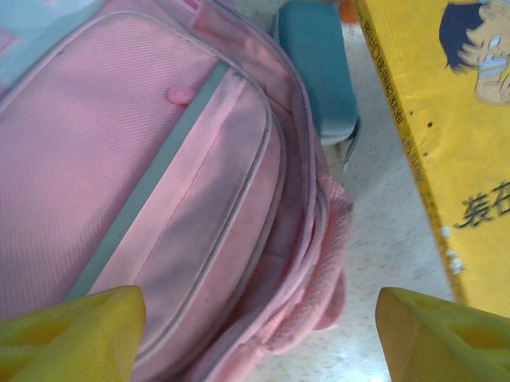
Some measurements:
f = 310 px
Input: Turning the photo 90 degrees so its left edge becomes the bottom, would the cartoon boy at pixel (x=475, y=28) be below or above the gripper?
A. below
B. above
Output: B.
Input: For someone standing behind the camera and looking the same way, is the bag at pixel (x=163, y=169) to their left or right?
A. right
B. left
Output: B.
